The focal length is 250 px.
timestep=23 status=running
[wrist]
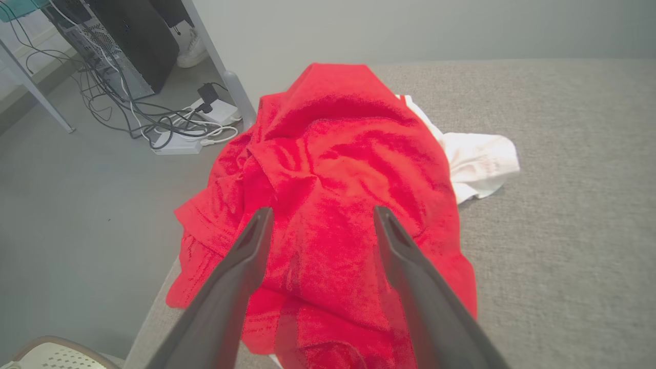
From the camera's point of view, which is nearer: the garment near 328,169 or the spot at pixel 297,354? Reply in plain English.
Between the garment near 328,169 and the spot at pixel 297,354, the one closer to the camera is the spot at pixel 297,354.
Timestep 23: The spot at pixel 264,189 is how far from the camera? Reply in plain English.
Judging by eye, the spot at pixel 264,189 is 0.166 metres from the camera.
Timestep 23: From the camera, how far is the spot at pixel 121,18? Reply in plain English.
Seen from the camera, the spot at pixel 121,18 lies at a depth of 1.036 metres.
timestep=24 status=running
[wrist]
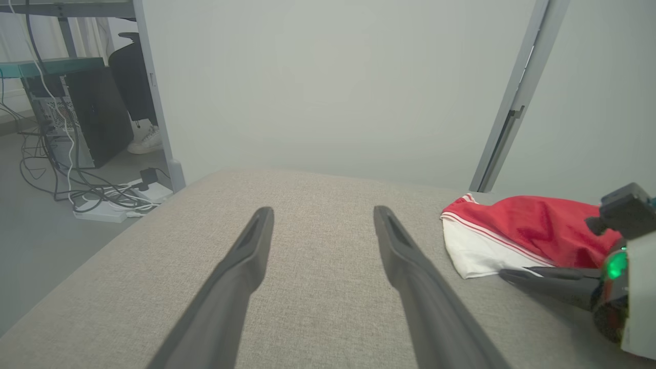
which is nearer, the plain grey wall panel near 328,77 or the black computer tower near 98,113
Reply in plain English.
Between the plain grey wall panel near 328,77 and the black computer tower near 98,113, the one closer to the camera is the plain grey wall panel.
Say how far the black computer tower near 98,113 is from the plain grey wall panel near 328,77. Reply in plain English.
Between the black computer tower near 98,113 and the plain grey wall panel near 328,77, the distance is 1.351 metres.
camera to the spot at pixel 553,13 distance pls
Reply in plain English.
Along the camera's viewing axis, the spot at pixel 553,13 is 0.548 metres out.
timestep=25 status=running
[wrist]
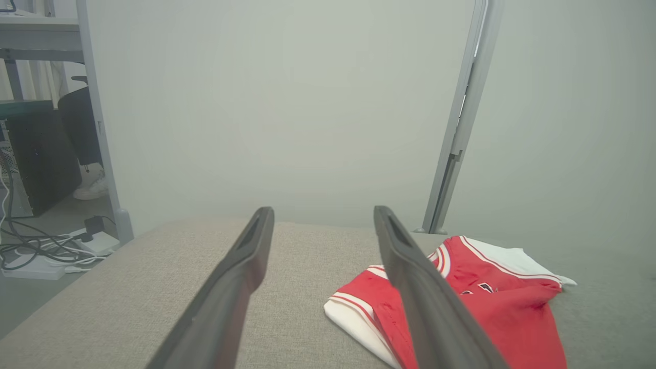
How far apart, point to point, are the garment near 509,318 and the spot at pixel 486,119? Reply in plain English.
The garment near 509,318 and the spot at pixel 486,119 sit about 0.625 metres from each other.
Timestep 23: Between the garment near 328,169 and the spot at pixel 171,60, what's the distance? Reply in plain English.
From the garment near 328,169 to the spot at pixel 171,60 it is 1.685 metres.
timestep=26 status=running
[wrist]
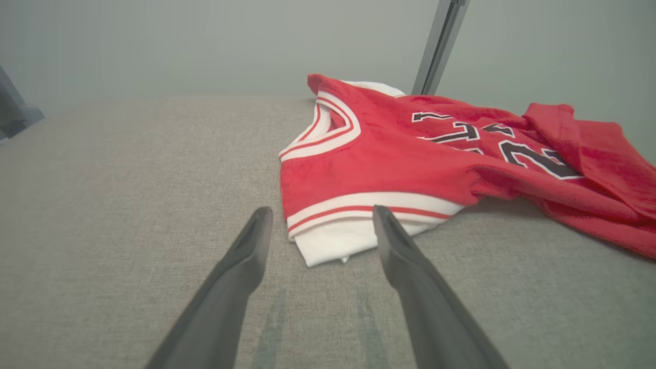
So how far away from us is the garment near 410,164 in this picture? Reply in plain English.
Relative to the camera, the garment near 410,164 sits at a depth of 0.188 metres.
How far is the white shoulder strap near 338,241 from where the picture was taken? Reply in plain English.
Relative to the camera, the white shoulder strap near 338,241 sits at a depth of 0.160 metres.
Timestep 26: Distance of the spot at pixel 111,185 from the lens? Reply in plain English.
The depth of the spot at pixel 111,185 is 0.200 metres.
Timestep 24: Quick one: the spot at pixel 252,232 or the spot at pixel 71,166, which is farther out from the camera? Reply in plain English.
Of the spot at pixel 71,166 and the spot at pixel 252,232, the camera is farther from the spot at pixel 71,166.
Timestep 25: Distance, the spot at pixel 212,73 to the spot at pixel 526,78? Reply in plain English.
As the crow flies, the spot at pixel 212,73 to the spot at pixel 526,78 is 0.833 metres.
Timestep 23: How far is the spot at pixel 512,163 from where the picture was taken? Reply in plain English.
Seen from the camera, the spot at pixel 512,163 lies at a depth of 0.146 metres.
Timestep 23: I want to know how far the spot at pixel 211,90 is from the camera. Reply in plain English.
The picture puts the spot at pixel 211,90 at a depth of 1.016 metres.
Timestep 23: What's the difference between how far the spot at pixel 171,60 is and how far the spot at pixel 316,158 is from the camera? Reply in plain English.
How much farther the spot at pixel 171,60 is than the spot at pixel 316,158 from the camera: 1.223 metres.
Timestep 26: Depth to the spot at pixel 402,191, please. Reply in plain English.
The camera's distance to the spot at pixel 402,191 comes out to 0.167 metres.
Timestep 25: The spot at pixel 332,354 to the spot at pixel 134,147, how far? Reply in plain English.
Between the spot at pixel 332,354 and the spot at pixel 134,147, the distance is 0.772 metres.
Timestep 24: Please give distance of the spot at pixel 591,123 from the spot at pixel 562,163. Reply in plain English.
A straight line from the spot at pixel 591,123 to the spot at pixel 562,163 would be 0.122 metres long.
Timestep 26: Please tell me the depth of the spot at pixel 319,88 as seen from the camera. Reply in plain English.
The camera's distance to the spot at pixel 319,88 comes out to 0.334 metres.
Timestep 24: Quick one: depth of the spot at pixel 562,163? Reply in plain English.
Measured from the camera, the spot at pixel 562,163 is 0.703 metres away.
